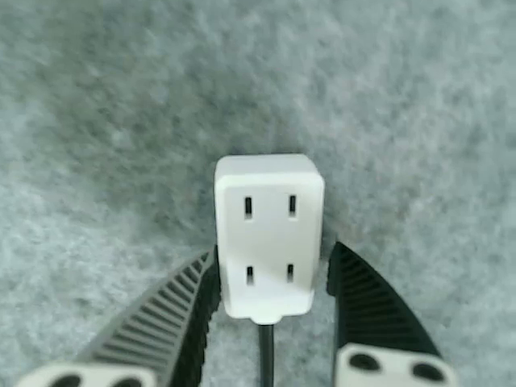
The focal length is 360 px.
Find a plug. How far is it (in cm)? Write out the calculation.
Position in the image: (269, 195)
Endpoints: (217, 241), (320, 238)
Apparent size = √((320 − 217)² + (241 − 238)²) = 103 px
Real size ≈ 3.0 cm
Distance = focal length × real size / apparent size = 360 × 3.0 / 103 = 10.5 cm
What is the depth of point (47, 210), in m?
0.121
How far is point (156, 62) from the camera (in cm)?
10.5
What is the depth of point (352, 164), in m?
0.117
